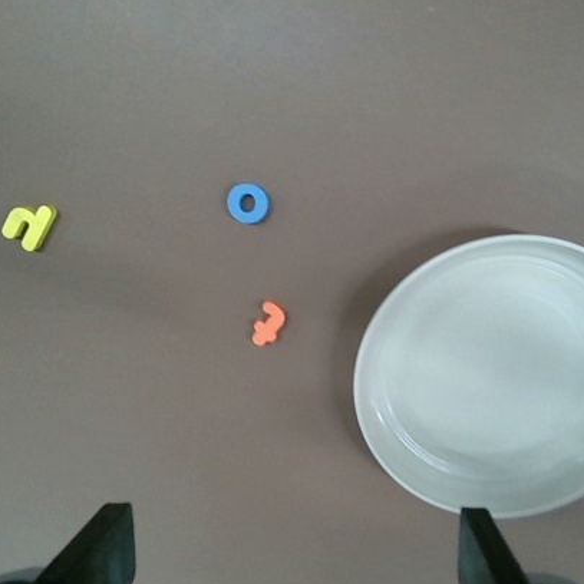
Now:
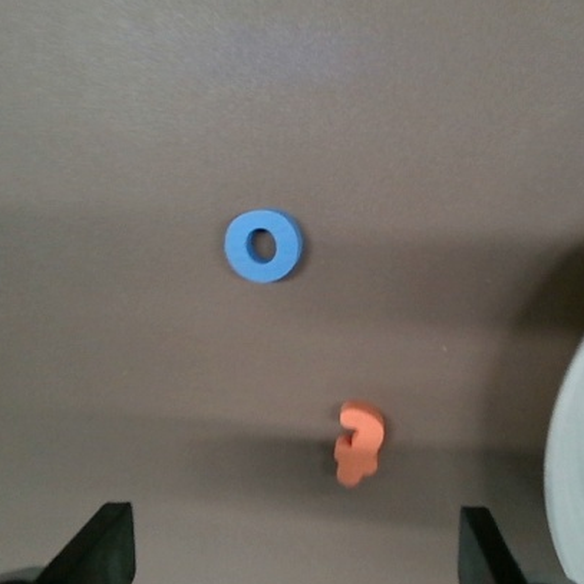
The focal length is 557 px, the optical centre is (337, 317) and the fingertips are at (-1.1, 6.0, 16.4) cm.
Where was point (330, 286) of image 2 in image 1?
[277, 235]
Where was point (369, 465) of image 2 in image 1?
[271, 336]
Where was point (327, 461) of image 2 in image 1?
[248, 328]
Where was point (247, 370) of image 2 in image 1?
[219, 267]
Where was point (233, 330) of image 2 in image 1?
[218, 244]
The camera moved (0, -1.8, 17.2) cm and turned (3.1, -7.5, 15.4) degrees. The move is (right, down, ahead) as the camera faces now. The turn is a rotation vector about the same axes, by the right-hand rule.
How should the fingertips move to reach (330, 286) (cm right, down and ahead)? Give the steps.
In image 1: (277, 235)
Lens distortion: small, but the parallax is too slight for a reliable depth
Estimated depth ≈ 19.6 cm
Right of the camera = (x - centre x) * depth / focal length = (330 - 337) * 19.6 / 557 = -0.2 cm
Down from the camera = (y - centre y) * depth / focal length = (286 - 317) * 19.6 / 557 = -1.1 cm
Offset = (right, down, depth) - fingertips = (-0.2, -1.1, 19.6) - (-1.1, 6.0, 16.4) = (0.9, -7.1, 3.2) cm
Between the fingers? no
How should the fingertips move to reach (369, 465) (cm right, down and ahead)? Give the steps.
In image 1: (271, 336)
Lens distortion: small
With the camera's turn undone = (271, 336) rotated by (-3.1, 7.5, -15.4) degrees = (355, 373)
Shift in y = 373 - 465 = -92 px
Pixels from centre = 373 - 317 = 56 px
Depth = (focal length * move down - pixels from centre * move ahead) / shift = (557 * (-1.8) - 56 * 17.2) / (-92) = (-1002.6 - 963.2) / (-92) = -1965.8 / (-92) = 21.4 cm
Right of the camera = (x - centre x) * depth / focal length = (369 - 337) * 21.4 / 557 = 1.2 cm
Down from the camera = (y - centre y) * depth / focal length = (465 - 317) * 21.4 / 557 = 5.7 cm
Offset = (right, down, depth) - fingertips = (1.2, 5.7, 21.4) - (-1.1, 6.0, 16.4) = (2.3, -0.3, 5.0) cm
Between the fingers? no
